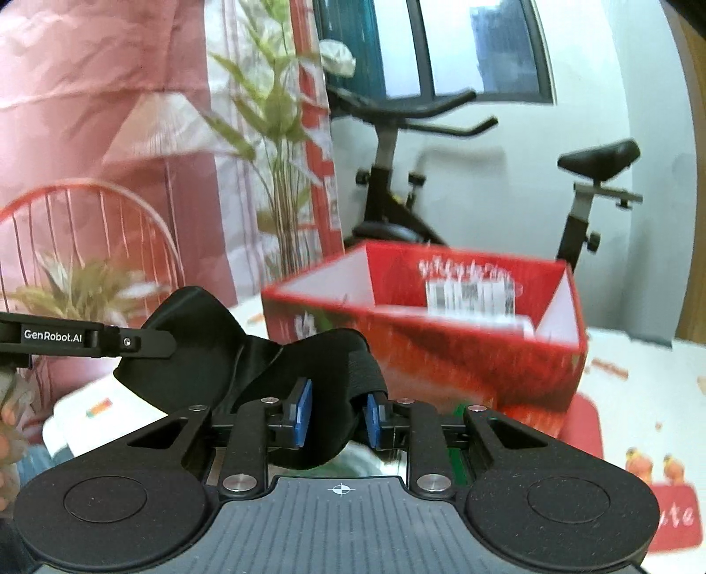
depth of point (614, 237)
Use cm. 80.1 cm
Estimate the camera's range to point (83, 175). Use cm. 35.0 cm
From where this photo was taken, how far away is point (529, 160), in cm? 89.0 cm
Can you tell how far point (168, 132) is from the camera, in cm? 45.7 cm
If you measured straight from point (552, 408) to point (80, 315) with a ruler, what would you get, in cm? 58.6 cm
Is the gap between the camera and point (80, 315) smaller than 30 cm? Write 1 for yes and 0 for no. 0
